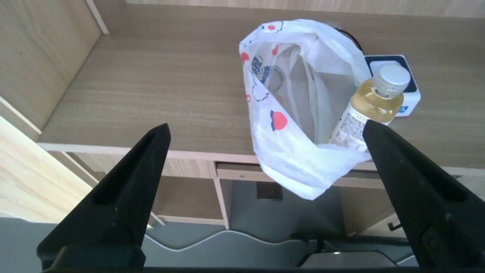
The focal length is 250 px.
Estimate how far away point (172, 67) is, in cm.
54.8
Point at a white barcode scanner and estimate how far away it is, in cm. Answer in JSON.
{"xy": [410, 103], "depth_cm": 46.1}
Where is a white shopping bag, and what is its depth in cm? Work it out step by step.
Location: (295, 98)
Edges: (298, 19), (324, 192)
Span in pixels = √((324 - 298)² + (192 - 19)²) = 175 px
True span ≈ 32.0 cm
Depth = focal length · true span / span in pixels = 250 · 32.0 / 175 = 45.7 cm
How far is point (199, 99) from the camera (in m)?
0.498
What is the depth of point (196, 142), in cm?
44.0
